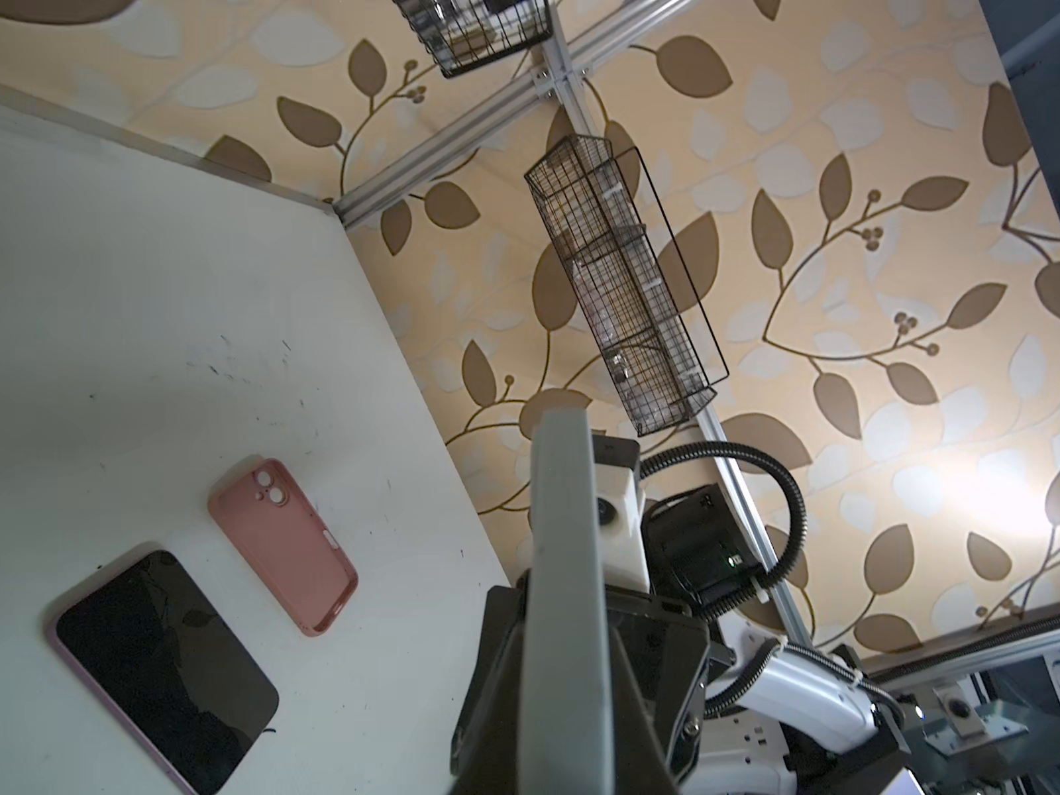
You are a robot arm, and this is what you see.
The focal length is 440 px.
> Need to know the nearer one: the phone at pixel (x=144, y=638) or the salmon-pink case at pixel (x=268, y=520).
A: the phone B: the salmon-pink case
A
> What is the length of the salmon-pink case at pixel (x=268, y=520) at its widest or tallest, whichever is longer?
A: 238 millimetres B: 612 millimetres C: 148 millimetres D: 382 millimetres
C
